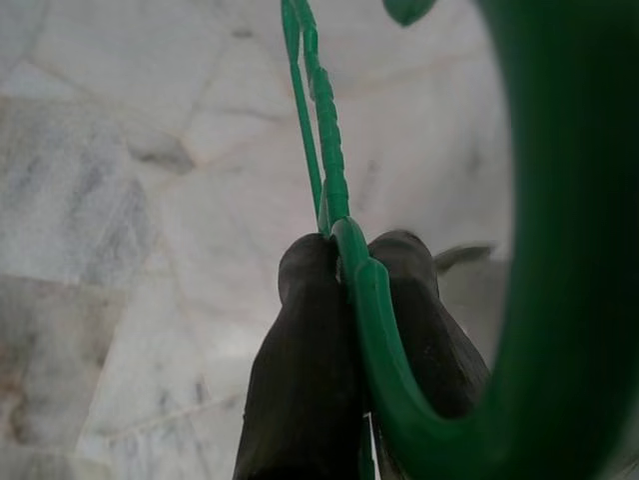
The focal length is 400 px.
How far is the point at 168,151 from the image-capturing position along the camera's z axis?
0.66 meters

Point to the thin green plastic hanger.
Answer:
[329,189]

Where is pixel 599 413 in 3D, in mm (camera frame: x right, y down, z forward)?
(48, 29, 69)

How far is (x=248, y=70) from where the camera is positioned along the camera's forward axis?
62.0 centimetres

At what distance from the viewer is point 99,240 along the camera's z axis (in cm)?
69.2

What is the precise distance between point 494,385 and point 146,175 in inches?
27.18

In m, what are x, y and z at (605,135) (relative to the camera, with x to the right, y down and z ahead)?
(0.055, -0.021, 0.077)

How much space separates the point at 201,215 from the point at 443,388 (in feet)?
2.09

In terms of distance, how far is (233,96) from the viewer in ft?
2.05

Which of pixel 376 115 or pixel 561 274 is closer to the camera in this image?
pixel 561 274

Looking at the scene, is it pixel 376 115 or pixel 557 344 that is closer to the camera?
pixel 557 344

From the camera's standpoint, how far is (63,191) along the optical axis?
691 mm

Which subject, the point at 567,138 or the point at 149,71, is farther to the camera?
the point at 149,71

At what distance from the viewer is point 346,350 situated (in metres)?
0.07

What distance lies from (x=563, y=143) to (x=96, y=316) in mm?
779

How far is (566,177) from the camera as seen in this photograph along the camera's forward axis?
0.08 m

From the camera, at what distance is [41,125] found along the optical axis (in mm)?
682

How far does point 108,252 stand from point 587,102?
2.438 feet
